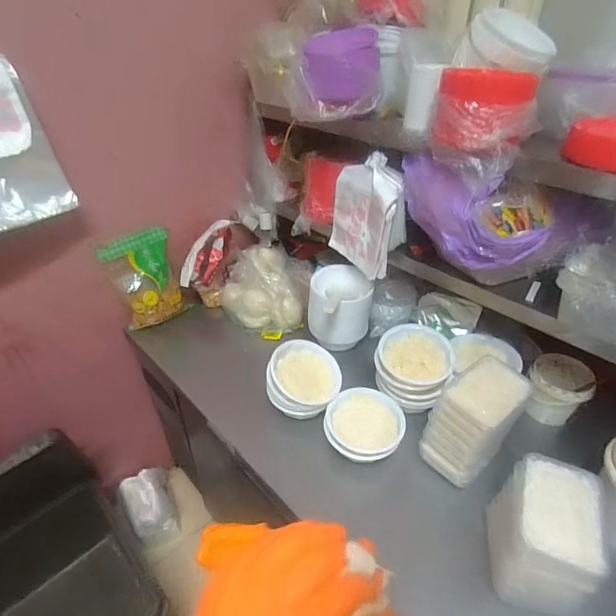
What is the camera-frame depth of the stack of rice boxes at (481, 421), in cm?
81.7
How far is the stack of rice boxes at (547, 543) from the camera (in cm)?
65.0
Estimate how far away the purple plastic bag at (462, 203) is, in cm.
82.8
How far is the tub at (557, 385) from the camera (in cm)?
96.2
